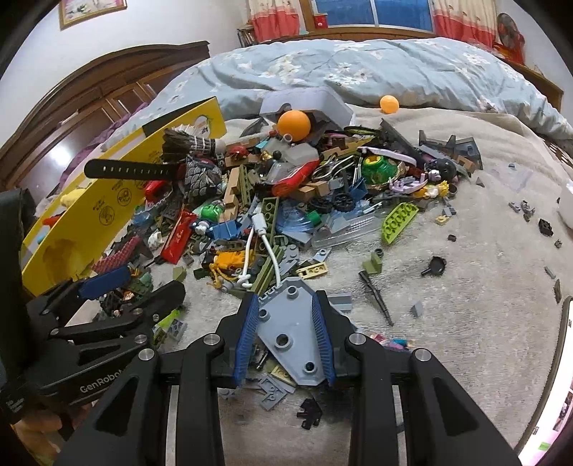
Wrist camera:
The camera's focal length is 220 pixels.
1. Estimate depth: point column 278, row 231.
7.0 in
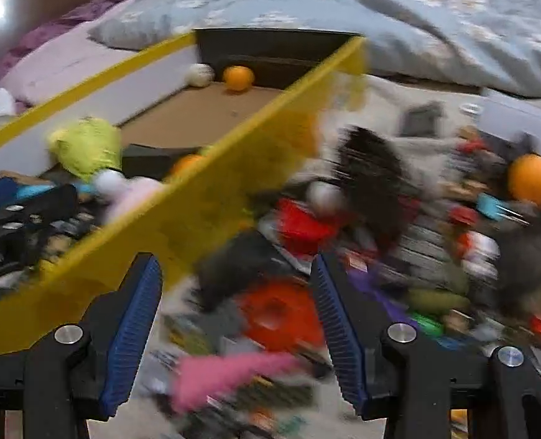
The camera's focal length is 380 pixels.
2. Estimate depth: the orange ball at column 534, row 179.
9.3 in
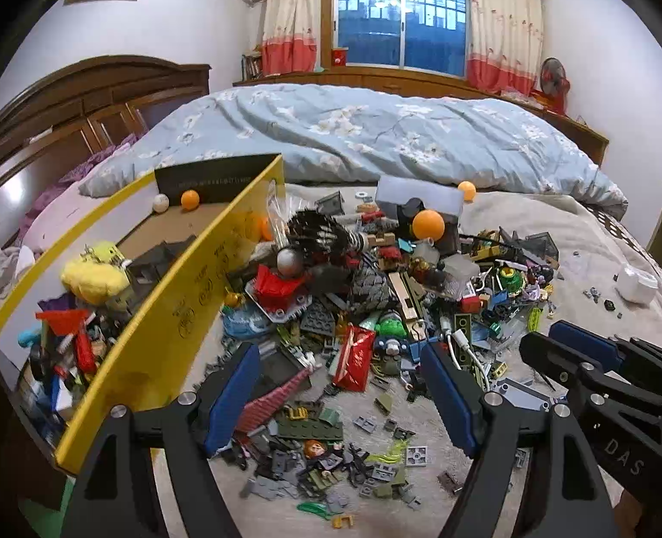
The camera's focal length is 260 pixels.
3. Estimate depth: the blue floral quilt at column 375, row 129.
22.5 in
